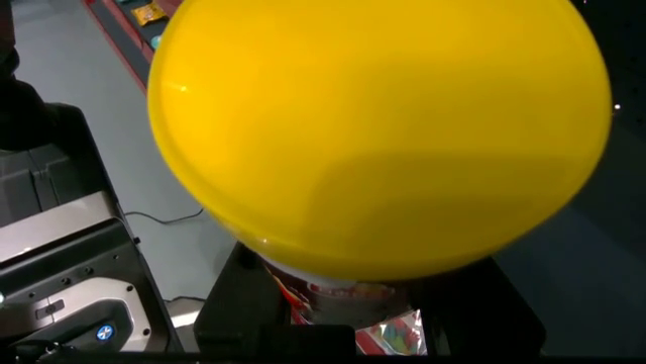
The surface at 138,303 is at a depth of forty centimetres.
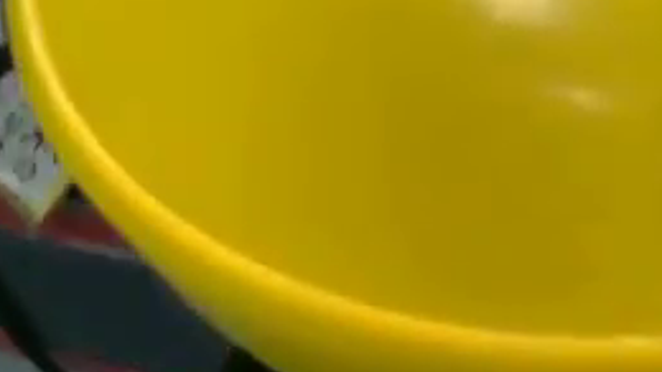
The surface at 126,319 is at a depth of one hundred six centimetres.
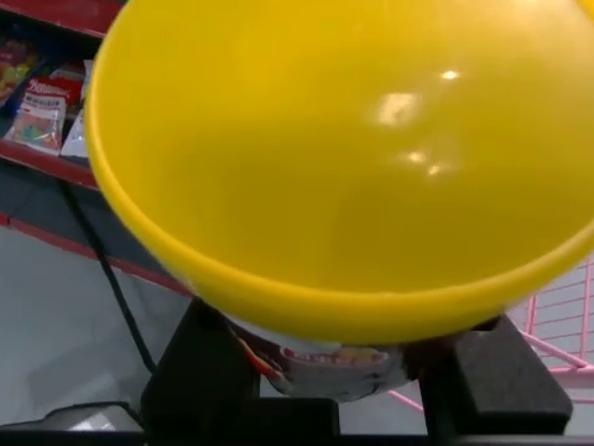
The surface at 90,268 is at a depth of one hundred twenty-four centimetres.
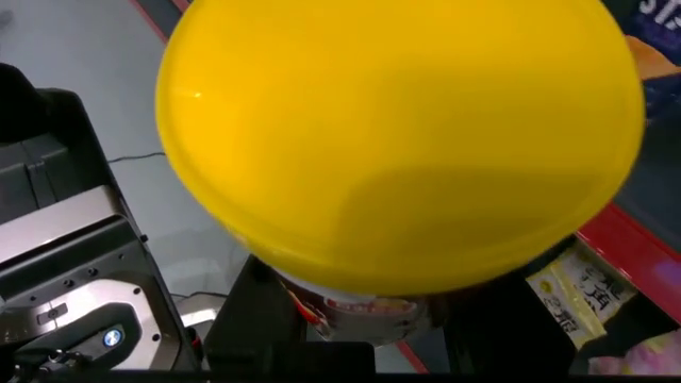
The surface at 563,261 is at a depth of sixty-seven centimetres.
